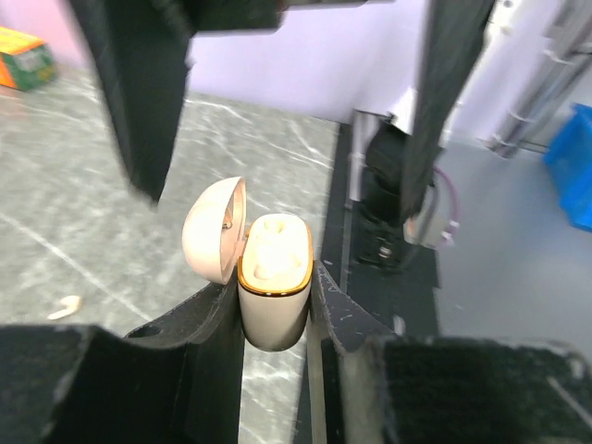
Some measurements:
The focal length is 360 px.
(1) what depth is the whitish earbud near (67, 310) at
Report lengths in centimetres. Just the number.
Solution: 37.2
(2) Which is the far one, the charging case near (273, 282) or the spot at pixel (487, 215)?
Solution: spot at pixel (487, 215)
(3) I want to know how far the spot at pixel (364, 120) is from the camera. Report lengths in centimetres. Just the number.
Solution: 72.2
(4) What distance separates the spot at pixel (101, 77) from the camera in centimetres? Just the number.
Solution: 10.9
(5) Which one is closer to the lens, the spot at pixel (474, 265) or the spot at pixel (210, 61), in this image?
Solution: spot at pixel (474, 265)
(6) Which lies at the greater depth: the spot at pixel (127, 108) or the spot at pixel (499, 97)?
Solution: spot at pixel (499, 97)
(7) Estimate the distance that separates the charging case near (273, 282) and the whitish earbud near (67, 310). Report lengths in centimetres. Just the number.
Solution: 36.0
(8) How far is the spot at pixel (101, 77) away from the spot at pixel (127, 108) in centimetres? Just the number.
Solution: 1.1
